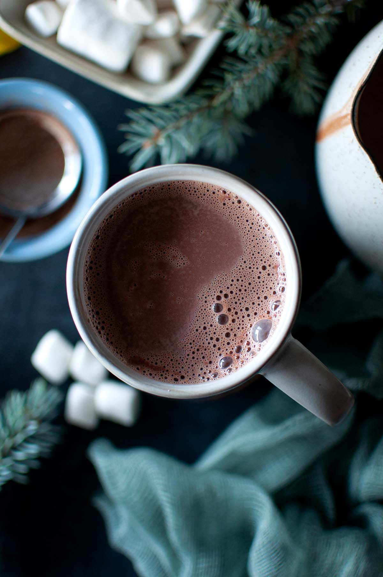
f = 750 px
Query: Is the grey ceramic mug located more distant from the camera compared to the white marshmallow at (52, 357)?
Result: No.
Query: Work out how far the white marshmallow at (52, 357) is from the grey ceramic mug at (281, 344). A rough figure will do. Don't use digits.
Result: Five inches.
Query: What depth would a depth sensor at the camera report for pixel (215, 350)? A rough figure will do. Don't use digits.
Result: Ten inches.
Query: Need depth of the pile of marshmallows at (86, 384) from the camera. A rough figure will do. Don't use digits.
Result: Thirteen inches.
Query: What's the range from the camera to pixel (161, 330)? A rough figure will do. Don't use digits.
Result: Ten inches.
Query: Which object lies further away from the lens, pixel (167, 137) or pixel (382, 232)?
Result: Pixel (167, 137).
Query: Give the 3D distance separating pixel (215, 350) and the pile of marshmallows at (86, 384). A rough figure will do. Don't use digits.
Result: Four inches.
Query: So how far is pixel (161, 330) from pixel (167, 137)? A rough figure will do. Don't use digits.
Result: Three inches.
